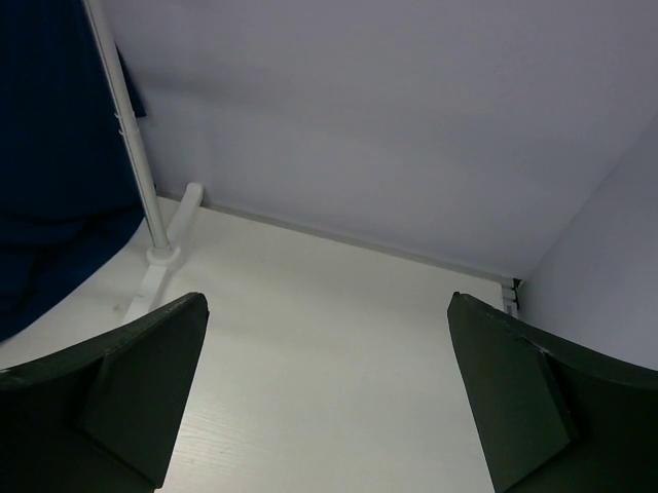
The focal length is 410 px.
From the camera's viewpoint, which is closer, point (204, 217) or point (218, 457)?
point (218, 457)

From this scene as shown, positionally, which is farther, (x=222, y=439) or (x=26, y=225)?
(x=26, y=225)

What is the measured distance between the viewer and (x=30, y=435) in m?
0.064

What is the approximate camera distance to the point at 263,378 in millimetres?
575

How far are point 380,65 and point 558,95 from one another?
246 mm

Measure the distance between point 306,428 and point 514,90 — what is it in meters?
0.541

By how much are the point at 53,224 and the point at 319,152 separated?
1.461 ft

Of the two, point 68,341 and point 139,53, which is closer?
point 68,341

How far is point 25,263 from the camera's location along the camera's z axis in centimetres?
60.4

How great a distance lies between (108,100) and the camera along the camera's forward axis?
64.7cm

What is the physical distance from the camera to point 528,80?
54.2 cm

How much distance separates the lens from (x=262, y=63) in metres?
0.605

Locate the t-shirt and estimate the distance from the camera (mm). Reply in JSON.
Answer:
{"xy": [51, 154], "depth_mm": 595}

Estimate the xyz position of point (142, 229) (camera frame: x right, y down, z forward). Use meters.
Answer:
(-0.332, -0.028, 0.733)

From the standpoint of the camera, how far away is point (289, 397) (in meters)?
0.561

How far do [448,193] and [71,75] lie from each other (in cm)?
61.1

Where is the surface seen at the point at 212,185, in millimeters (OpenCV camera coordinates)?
(-223, -117, 797)

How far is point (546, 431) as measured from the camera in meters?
0.081
